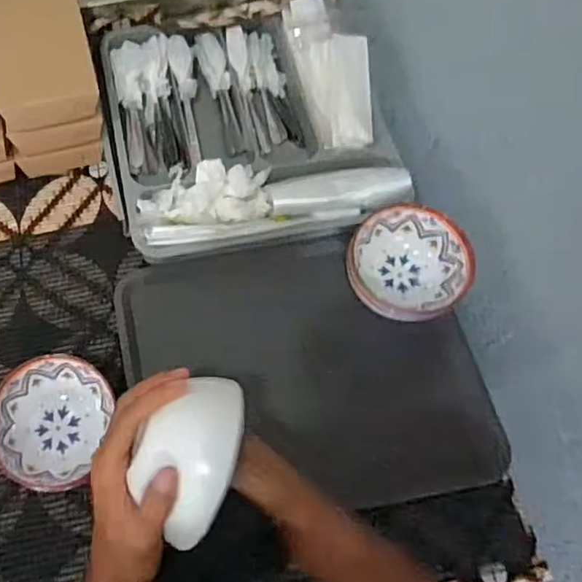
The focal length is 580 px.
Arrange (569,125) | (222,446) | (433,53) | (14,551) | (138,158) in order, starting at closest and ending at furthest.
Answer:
(222,446) → (14,551) → (569,125) → (138,158) → (433,53)

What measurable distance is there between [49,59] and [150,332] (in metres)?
0.33

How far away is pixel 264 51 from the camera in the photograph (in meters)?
0.76

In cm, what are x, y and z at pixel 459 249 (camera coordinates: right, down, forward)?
(16.3, -4.7, 65.5)

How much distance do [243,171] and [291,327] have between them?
0.18 meters

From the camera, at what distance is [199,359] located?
0.63 meters

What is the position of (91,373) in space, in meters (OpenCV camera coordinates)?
(-0.199, 0.080, 0.546)

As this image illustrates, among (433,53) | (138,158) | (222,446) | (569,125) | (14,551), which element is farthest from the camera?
(433,53)

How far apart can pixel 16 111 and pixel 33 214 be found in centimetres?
14.3

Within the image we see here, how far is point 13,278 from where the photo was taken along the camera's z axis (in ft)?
2.07

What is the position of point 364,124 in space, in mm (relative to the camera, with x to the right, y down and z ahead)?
(77, -198, 700)

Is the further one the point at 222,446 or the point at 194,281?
the point at 194,281

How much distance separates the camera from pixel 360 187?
652 mm

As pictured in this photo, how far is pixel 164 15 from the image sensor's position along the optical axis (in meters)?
0.70

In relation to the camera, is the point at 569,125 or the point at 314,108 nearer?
the point at 569,125

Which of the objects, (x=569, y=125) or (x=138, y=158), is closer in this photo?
(x=569, y=125)

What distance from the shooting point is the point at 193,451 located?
382 millimetres

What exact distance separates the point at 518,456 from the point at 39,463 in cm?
53.9

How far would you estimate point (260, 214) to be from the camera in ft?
2.12

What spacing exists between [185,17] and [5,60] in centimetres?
25.0

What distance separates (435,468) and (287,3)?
58.4 cm

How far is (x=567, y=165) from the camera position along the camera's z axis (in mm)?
629

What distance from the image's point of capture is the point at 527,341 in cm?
70.8
